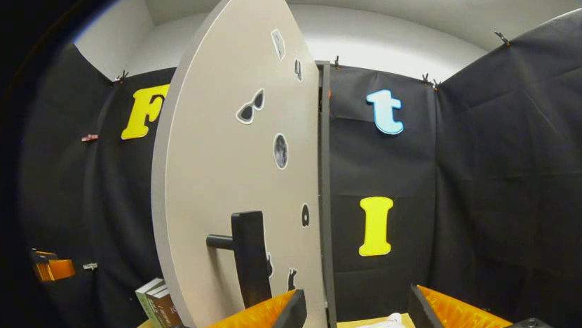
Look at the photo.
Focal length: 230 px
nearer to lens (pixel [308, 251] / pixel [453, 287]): pixel [308, 251]
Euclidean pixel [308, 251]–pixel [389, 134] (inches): 33.1
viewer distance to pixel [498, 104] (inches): 22.1
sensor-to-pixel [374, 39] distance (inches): 47.6
